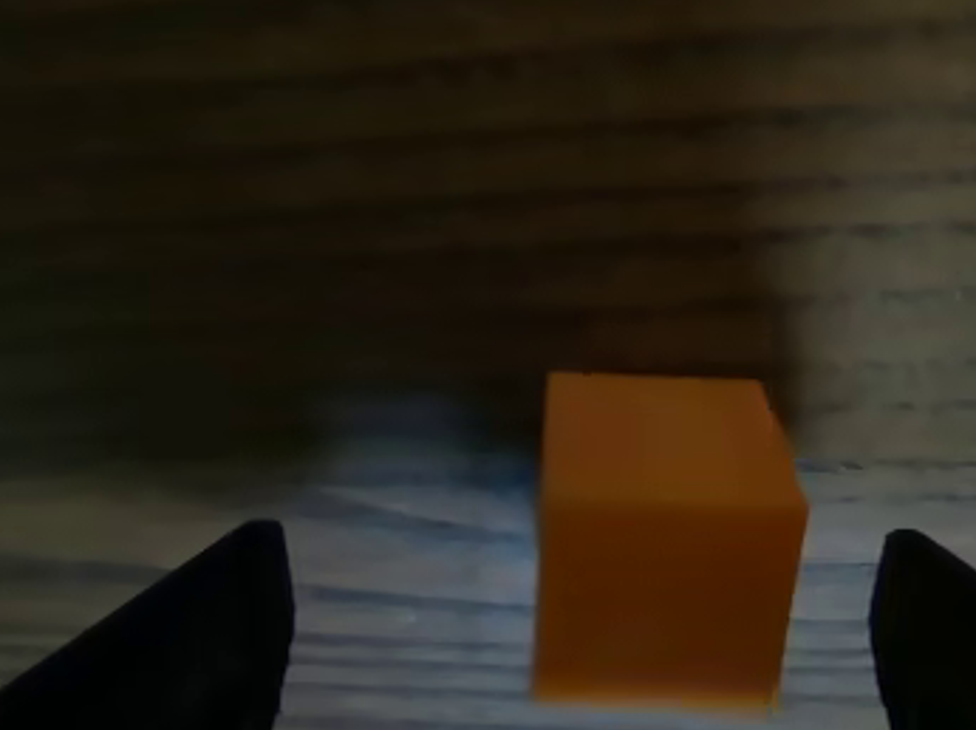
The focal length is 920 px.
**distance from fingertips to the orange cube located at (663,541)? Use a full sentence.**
The orange cube located at (663,541) lies roughly 0.016 m from the fingertips.

